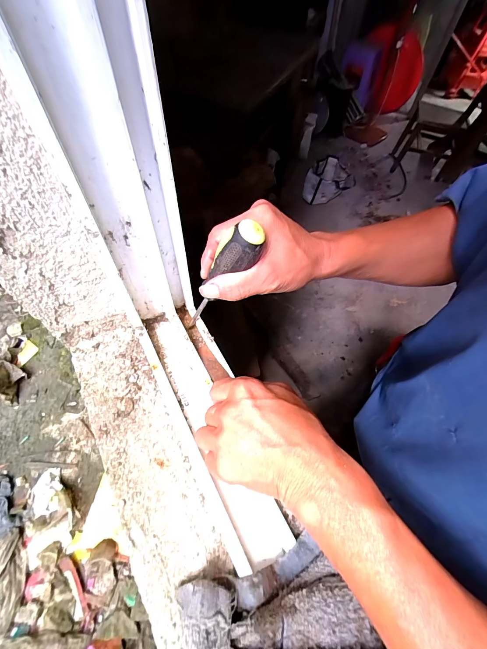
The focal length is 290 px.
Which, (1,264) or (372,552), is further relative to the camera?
(1,264)

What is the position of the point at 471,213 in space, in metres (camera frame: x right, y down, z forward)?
(0.231, -0.112, 0.290)

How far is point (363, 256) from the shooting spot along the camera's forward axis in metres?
0.30

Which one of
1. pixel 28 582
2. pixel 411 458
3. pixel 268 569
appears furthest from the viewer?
pixel 28 582

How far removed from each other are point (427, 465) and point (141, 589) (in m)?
0.28

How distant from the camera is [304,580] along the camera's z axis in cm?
22.9

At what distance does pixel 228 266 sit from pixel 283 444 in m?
0.15

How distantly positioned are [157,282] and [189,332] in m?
0.08

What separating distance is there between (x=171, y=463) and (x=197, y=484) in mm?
35

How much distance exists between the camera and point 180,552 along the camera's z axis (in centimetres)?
26.6

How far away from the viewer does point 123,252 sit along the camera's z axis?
288mm

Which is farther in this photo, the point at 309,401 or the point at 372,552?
the point at 309,401

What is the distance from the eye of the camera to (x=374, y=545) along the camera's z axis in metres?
0.18

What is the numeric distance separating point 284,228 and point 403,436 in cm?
25.4

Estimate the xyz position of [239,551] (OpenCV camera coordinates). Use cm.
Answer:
(-0.4, 21.0, 26.4)

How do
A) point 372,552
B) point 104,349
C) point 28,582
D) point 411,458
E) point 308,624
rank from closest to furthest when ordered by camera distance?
point 372,552 < point 308,624 < point 411,458 < point 104,349 < point 28,582

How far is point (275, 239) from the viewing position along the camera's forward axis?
0.26 m

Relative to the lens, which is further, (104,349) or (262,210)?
(104,349)

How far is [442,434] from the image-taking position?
0.833 feet

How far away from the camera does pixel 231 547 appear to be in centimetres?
26.5

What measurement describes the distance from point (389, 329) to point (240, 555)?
1.59m

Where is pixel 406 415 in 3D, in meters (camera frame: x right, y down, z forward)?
(0.176, 0.099, 0.309)

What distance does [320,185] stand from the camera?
214.3cm
